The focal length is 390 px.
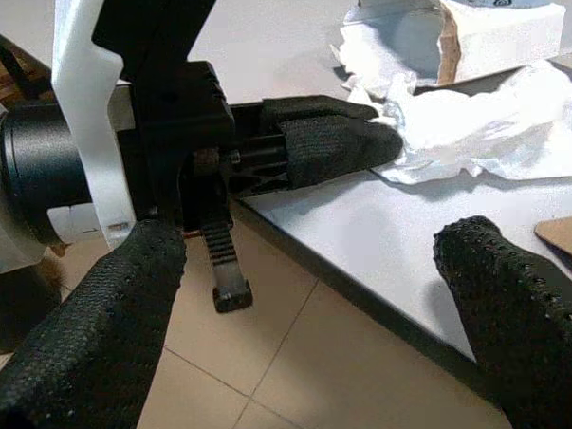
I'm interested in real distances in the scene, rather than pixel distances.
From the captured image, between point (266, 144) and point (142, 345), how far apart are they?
3.17 inches

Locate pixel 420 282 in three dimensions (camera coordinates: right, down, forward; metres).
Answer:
(0.045, 0.023, 0.129)

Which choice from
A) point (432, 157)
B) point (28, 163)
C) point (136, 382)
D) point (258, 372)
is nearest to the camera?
point (136, 382)

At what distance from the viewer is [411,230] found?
0.141 m

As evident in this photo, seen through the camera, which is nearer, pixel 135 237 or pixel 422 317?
pixel 135 237

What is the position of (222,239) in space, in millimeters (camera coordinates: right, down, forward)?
(-20, 8, 120)

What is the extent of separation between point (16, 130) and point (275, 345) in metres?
0.798

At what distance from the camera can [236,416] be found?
78.6 cm

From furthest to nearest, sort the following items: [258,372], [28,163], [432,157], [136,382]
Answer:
1. [258,372]
2. [432,157]
3. [28,163]
4. [136,382]

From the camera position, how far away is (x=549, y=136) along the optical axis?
14.9cm

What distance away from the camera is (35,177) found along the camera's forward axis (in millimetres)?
105

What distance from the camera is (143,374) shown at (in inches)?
2.96

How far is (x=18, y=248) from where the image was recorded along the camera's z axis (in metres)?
0.110

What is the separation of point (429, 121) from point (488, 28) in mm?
53

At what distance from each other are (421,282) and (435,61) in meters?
0.122

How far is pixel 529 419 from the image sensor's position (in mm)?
67

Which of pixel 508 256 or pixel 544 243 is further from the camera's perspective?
pixel 544 243

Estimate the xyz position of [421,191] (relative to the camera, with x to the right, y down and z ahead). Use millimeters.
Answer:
(53, -9, 150)

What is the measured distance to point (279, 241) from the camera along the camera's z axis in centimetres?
15.2

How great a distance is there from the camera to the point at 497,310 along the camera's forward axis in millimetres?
75

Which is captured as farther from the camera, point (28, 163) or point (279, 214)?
point (279, 214)

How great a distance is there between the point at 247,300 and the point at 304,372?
765mm

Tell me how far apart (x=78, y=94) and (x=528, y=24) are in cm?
18.1
